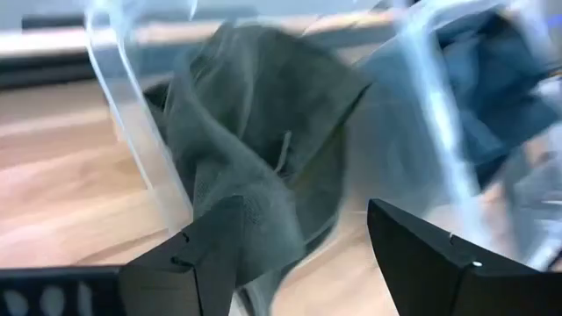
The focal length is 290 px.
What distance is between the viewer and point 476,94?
29.2 centimetres

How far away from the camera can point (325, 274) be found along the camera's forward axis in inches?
13.59

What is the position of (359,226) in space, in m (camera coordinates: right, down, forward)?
(0.100, 0.086, 0.375)

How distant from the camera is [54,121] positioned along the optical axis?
0.23m

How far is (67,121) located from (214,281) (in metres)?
0.24

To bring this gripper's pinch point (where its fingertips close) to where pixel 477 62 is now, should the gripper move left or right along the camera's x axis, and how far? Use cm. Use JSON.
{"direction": "right", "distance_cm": 18.6}

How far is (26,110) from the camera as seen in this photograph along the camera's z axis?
0.22 metres

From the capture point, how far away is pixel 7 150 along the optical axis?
0.21m

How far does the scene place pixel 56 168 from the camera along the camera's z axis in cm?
22.8

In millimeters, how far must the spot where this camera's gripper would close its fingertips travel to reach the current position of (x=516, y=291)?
69

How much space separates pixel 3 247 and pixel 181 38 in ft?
0.71

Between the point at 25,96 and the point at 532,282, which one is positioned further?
the point at 25,96

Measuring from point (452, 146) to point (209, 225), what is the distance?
221 mm

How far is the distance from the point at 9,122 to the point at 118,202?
9.9cm

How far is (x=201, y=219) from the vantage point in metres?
0.08

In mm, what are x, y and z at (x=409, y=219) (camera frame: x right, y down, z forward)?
(38, 18, 86)

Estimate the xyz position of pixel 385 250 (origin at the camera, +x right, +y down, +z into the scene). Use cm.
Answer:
(3.3, 2.9, 9.2)

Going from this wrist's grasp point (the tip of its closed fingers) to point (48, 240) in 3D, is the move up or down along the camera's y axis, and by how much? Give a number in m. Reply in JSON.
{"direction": "down", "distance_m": 0.044}

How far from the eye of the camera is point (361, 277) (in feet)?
1.22

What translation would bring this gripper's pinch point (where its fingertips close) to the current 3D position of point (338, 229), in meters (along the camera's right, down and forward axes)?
(0.059, 0.068, 0.250)

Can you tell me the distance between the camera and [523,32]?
0.869 ft

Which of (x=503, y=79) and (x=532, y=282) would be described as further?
(x=503, y=79)

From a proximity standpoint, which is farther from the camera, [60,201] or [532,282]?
[60,201]

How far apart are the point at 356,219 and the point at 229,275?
31.2 cm

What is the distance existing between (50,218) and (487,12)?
1.405 feet
